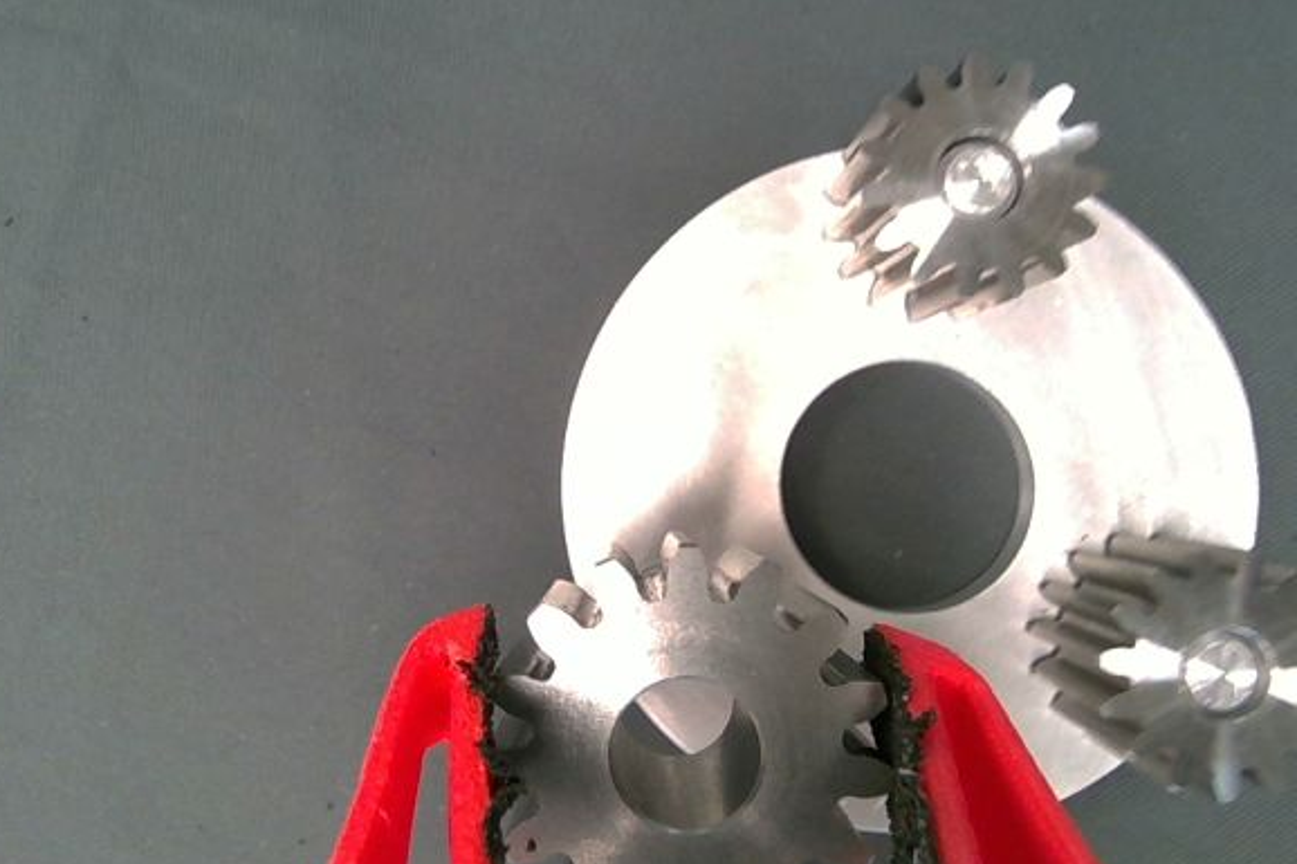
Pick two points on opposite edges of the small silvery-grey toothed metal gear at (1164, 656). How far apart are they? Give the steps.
True size ≈ 4.2 cm
Endpoints: (1164, 537), (1164, 782)
Size in pixels = 782 - 537 = 245 px
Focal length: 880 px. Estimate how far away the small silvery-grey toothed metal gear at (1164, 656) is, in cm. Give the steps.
Distance = focal length × true size / size in pixels = 880 × 4.2 / 245 = 15.1 cm
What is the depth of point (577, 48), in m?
0.180
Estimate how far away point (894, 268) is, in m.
0.160
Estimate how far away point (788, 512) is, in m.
0.175
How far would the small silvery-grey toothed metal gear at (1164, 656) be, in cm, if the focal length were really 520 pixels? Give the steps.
Distance = focal length × true size / size in pixels = 520 × 4.2 / 245 = 8.9 cm
